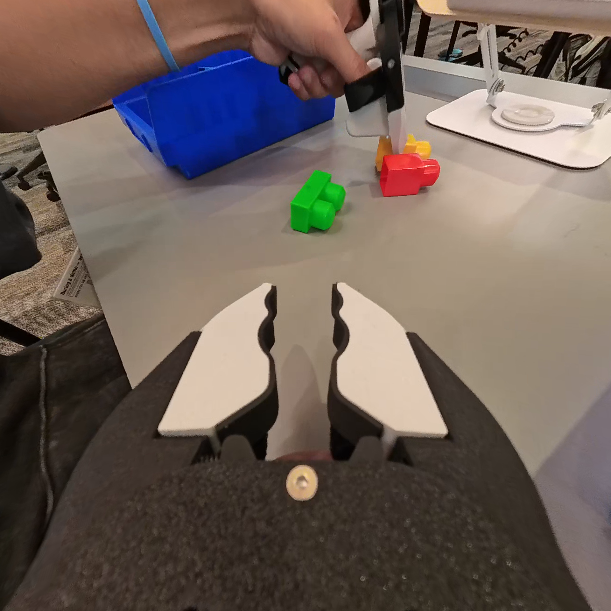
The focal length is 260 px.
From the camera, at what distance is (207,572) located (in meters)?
0.039

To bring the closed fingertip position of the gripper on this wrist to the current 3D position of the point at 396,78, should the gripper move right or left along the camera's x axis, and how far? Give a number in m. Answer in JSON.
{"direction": "right", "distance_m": 0.082}

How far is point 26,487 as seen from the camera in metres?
0.192

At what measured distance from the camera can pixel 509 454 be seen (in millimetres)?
58

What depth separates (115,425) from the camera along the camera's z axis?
6.3 centimetres

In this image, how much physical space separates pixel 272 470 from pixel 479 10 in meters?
0.448

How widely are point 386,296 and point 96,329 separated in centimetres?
32.0

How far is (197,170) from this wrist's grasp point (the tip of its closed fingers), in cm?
30.3

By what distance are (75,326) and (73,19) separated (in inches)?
11.49

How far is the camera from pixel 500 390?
0.166 m

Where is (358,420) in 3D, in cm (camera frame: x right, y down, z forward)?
(1.4, 3.0, 6.8)

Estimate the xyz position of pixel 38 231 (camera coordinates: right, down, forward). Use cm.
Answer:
(-162.7, -45.2, 156.4)

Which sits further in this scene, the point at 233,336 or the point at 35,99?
the point at 35,99

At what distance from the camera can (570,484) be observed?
0.135 m

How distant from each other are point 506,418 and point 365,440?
0.150m

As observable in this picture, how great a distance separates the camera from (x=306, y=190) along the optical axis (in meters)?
0.257

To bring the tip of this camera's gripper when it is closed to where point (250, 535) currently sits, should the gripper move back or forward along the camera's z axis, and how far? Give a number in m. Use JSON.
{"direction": "back", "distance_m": 0.101}

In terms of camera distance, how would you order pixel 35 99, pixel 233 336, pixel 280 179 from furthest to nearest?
pixel 280 179
pixel 35 99
pixel 233 336

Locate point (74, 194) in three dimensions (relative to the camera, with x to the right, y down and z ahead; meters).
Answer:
(-0.317, -0.152, 0.353)

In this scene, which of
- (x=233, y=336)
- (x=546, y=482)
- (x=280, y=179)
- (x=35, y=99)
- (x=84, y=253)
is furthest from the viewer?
(x=280, y=179)

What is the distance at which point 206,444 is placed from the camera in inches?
2.41

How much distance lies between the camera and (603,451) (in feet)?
0.468

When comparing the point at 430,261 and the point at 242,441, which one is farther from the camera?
the point at 430,261

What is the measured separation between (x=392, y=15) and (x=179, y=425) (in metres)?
0.310

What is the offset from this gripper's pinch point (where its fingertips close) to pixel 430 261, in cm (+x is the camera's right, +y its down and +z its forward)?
(11.5, -3.0, 9.0)

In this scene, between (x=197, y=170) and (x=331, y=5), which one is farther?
(x=197, y=170)

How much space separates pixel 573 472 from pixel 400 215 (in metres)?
0.234
